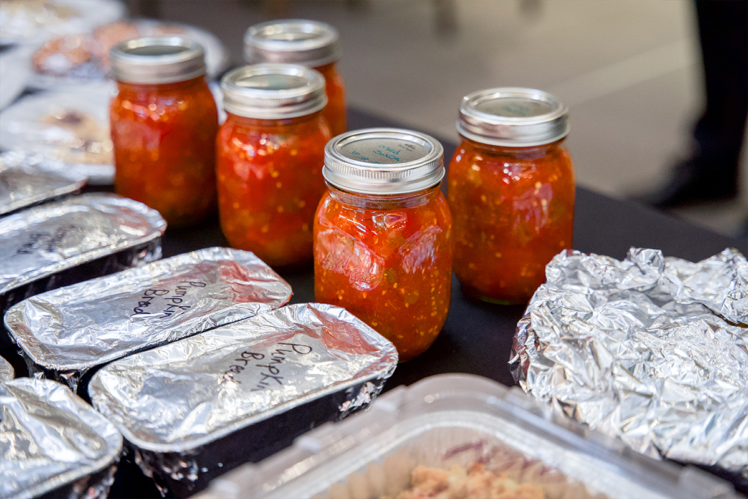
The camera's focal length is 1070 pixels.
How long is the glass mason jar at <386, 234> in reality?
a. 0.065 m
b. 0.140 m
b

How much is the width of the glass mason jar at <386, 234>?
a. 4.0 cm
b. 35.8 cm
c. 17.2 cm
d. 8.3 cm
d

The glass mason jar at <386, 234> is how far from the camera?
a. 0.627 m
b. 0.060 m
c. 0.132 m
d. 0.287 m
a

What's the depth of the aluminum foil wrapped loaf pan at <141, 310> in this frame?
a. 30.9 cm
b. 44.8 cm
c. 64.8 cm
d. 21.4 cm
c

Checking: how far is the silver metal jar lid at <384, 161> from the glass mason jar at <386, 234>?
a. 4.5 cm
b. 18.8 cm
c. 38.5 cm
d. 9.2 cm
a

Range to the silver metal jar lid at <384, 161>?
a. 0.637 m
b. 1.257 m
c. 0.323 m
a

